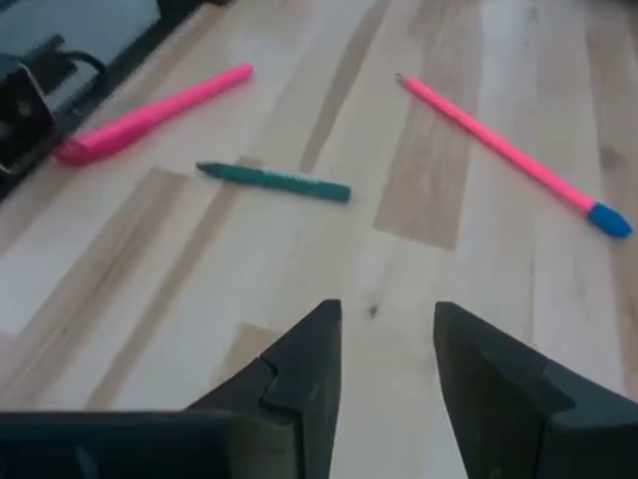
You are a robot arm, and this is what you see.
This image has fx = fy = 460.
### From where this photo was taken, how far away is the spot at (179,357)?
0.200 meters

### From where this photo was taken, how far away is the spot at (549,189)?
0.277 meters

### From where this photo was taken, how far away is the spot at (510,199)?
0.271 meters

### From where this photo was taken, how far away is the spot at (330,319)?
0.093 meters

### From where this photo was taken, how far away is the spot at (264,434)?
0.043 meters

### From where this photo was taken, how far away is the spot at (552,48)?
0.383 meters

